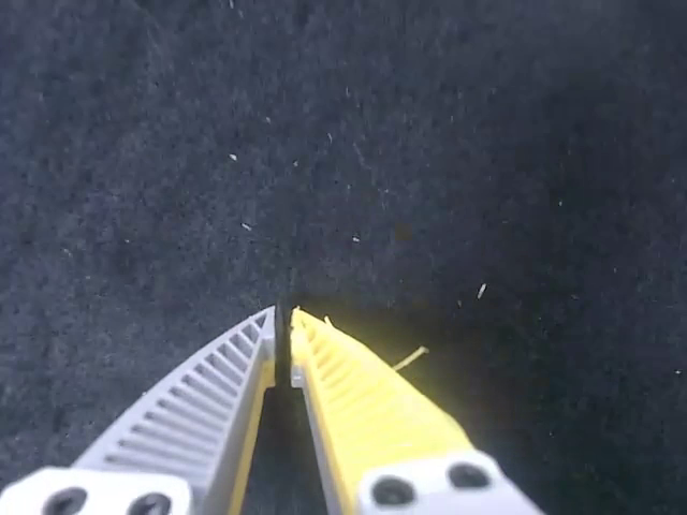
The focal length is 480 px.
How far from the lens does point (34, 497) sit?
0.221 ft

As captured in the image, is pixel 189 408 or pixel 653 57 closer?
pixel 189 408

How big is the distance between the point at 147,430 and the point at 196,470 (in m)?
0.014

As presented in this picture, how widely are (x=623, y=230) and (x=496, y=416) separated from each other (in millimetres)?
69

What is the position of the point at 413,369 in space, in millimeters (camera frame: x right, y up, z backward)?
(22, -34, -147)

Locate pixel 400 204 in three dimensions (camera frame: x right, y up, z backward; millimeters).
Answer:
(18, 16, -145)

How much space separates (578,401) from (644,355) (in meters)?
0.026

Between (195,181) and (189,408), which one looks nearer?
(189,408)

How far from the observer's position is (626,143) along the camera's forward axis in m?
0.149

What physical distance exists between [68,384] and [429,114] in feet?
0.432

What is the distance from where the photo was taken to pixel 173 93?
140 millimetres

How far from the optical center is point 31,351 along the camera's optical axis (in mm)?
139

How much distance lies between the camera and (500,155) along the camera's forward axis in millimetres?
147

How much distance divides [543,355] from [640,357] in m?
0.031

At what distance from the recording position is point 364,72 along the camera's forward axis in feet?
0.470

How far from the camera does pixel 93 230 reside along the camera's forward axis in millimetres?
139

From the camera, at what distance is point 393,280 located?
0.478 feet

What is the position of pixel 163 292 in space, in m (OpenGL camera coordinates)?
(-0.052, -0.010, -0.141)

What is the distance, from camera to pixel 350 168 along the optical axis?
0.472ft

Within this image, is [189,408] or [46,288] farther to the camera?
[46,288]

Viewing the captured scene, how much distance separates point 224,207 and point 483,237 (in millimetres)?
78
